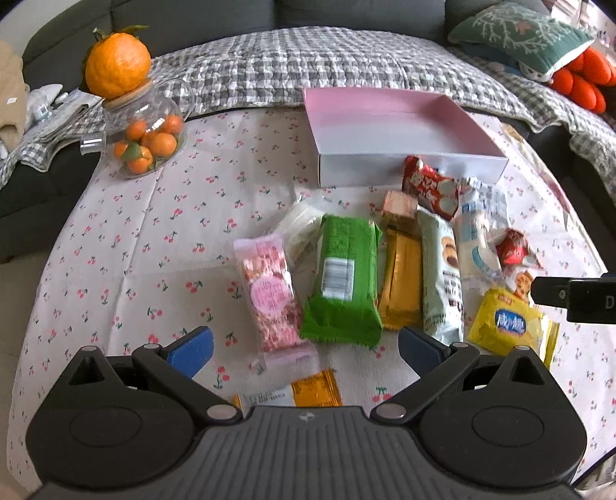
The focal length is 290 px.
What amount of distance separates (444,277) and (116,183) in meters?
0.446

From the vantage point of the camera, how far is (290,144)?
36.5 centimetres

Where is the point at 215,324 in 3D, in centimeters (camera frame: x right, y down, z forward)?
(-7.5, 5.3, 22.8)

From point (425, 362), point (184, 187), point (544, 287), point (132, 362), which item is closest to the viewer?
point (132, 362)

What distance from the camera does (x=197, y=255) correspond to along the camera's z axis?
272mm

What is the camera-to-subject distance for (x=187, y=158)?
374 millimetres

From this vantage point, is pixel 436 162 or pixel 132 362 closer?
pixel 132 362

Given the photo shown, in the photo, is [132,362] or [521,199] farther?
[521,199]

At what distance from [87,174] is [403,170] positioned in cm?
54.7

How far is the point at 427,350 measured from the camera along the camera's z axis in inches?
4.08

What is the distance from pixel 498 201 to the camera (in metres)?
0.274

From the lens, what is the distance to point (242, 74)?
0.403 m

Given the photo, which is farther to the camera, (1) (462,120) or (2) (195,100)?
(2) (195,100)

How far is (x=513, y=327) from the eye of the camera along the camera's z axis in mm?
183

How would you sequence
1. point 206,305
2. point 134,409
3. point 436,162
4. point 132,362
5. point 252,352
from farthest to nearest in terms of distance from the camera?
1. point 436,162
2. point 206,305
3. point 252,352
4. point 132,362
5. point 134,409

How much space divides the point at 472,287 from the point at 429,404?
0.207 m

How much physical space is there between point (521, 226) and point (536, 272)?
67 mm

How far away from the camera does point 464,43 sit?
61.5 centimetres

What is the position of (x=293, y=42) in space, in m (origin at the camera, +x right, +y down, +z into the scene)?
(-0.028, -0.514, 0.526)

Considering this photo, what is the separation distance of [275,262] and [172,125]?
30.7 cm

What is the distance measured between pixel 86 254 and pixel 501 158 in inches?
21.07

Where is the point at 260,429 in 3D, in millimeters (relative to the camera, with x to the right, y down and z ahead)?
(-10, 36, 54)

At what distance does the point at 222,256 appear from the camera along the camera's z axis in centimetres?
26.9
